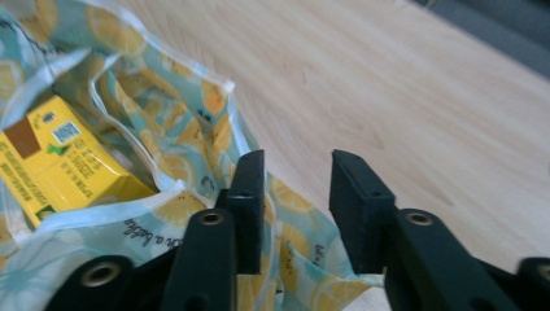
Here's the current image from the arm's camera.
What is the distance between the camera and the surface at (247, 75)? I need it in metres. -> 0.288 m
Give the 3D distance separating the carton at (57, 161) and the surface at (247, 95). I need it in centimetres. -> 17.9 cm
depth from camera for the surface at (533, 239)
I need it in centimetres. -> 21.6 cm
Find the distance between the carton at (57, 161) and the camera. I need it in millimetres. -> 123 mm
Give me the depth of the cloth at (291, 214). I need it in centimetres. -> 20.8 cm
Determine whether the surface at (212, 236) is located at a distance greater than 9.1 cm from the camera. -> No
